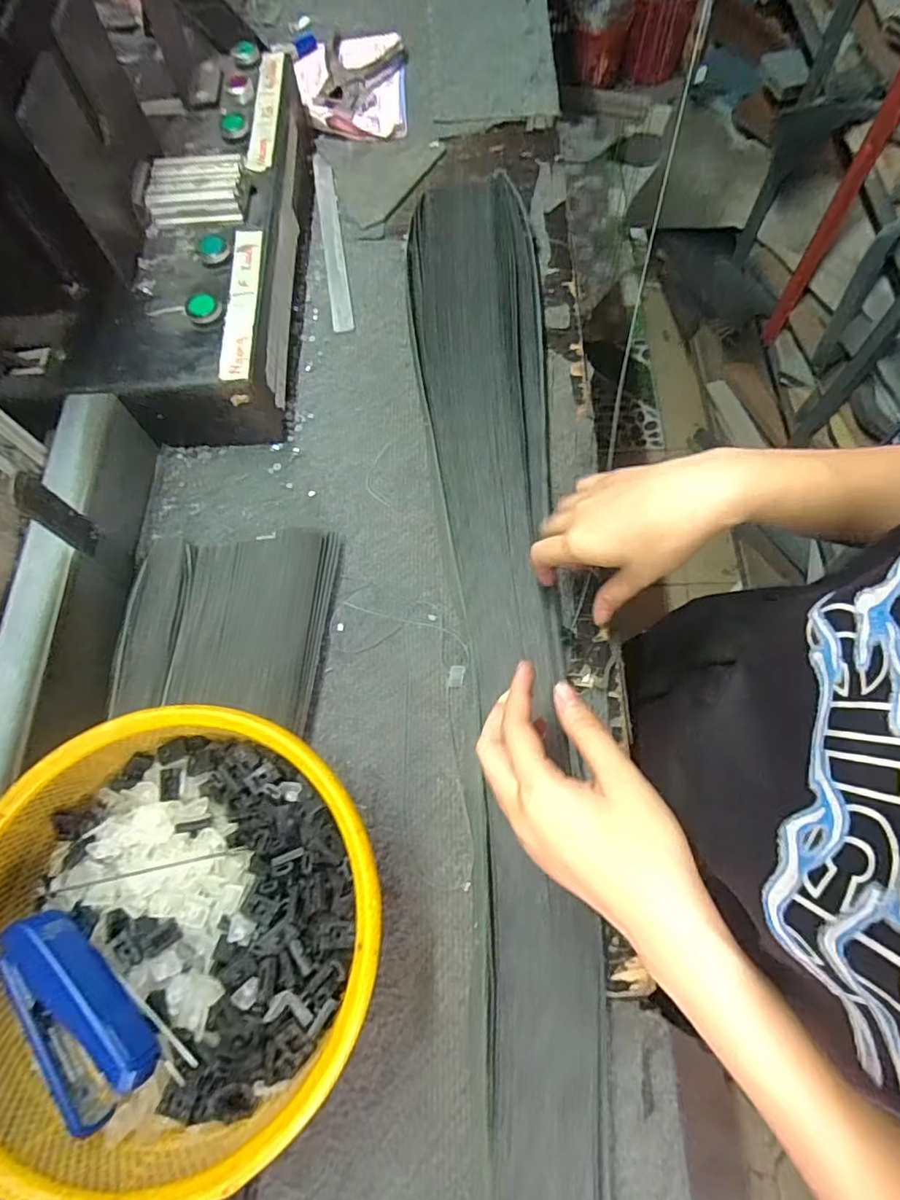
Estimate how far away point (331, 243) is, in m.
0.613
